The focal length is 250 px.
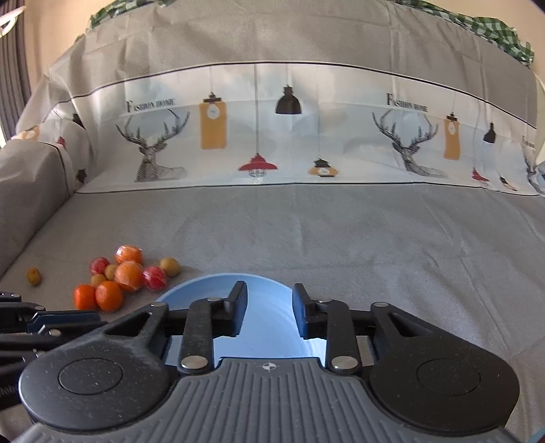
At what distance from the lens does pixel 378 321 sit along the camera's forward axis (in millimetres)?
79

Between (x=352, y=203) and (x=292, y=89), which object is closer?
(x=352, y=203)

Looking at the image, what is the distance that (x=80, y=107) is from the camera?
46.5 centimetres

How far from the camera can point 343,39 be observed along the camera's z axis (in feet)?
1.452

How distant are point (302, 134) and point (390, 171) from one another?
0.698ft

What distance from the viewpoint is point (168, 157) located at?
21.23 inches

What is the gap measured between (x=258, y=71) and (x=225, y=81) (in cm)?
7.5

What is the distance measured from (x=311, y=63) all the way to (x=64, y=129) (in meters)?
0.595

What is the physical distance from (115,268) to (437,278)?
0.446 m

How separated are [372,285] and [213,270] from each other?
208mm

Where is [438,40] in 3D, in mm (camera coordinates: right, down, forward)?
(442, -495, 416)

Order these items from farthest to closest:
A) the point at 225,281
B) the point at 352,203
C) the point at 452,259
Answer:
the point at 352,203
the point at 452,259
the point at 225,281

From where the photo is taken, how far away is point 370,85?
489mm

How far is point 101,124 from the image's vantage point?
0.498 m

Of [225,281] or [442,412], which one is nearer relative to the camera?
[442,412]

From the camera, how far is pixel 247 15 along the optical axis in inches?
16.50

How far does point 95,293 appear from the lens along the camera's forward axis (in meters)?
0.258

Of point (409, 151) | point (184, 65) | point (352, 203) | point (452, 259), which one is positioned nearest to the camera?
point (452, 259)

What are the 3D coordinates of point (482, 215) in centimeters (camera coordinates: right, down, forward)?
(45.1, -2.9, 40.2)

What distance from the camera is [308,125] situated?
0.531 m

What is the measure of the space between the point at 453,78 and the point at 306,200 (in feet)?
1.803

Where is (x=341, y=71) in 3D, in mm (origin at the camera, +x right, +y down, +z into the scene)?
(159, -352, 478)

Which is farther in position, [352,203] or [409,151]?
[409,151]
